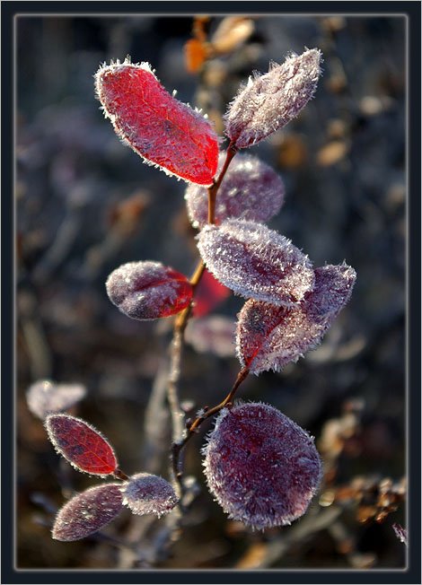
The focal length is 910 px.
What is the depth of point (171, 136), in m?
0.147
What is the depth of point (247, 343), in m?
0.144
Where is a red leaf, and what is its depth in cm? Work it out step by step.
Position in the image: (157, 122)
Edges: (100, 68), (213, 175)
Size in the image = √((213 − 100)² + (175 − 68)²) = 156 px
Real size ≈ 2.5 cm
Distance from the camera = focal length × real size / size in the image = 910 × 2.5 / 156 = 14.6 cm
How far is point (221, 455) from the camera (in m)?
0.143
